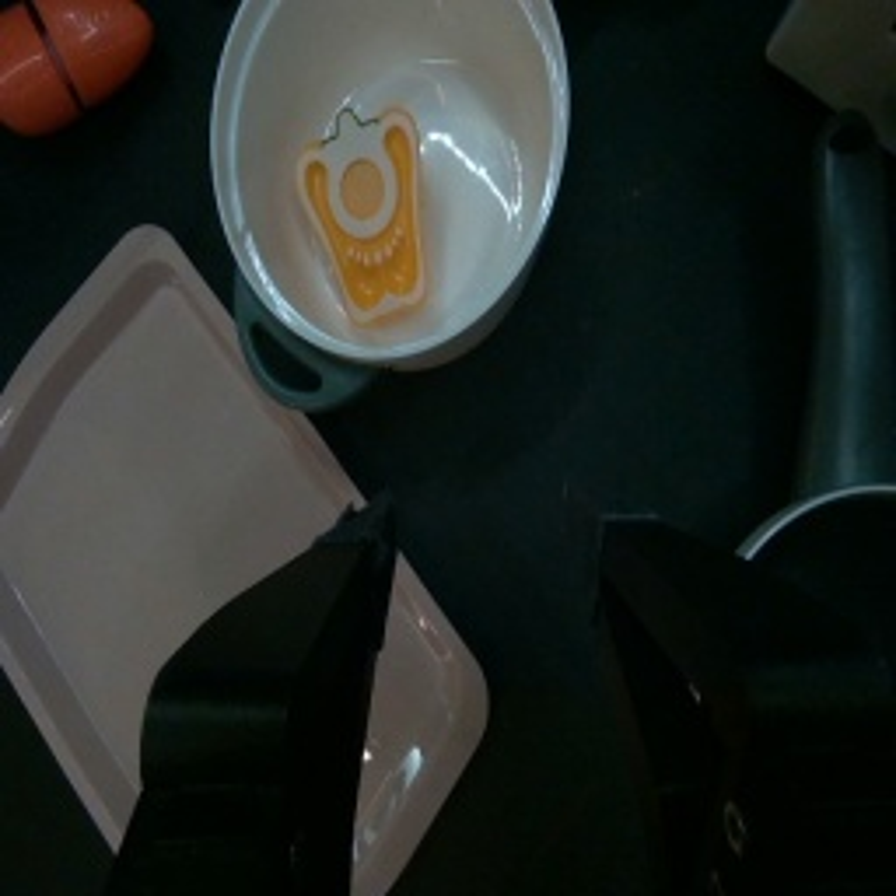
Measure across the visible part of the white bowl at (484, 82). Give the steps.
Physical span ≈ 10.6 cm
Edge pixels: (215, 183), (558, 183)
Apparent span = 558 - 215 = 343 px
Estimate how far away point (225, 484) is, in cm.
21.9
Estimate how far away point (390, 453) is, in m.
0.212
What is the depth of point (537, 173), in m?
0.178
